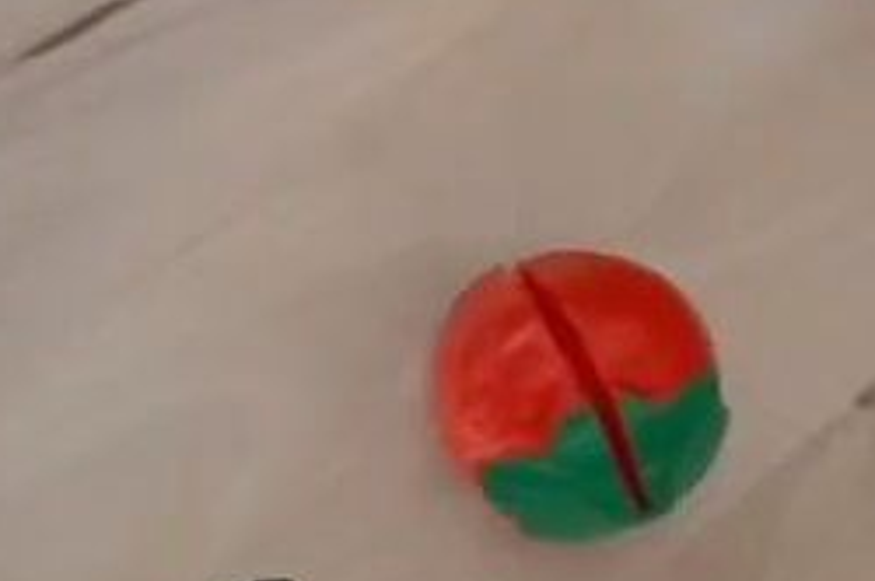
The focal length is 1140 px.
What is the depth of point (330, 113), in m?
0.20
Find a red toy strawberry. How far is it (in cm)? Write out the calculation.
Pixel: (579, 397)
Endpoints: (535, 257), (619, 528)
Span in the image = √((619 - 535)² + (528 - 257)²) = 284 px
Physical span ≈ 4.2 cm
Depth = focal length · physical span / span in the image = 1140 · 4.2 / 284 = 16.9 cm
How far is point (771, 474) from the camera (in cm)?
20.1
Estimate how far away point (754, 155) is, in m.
0.21
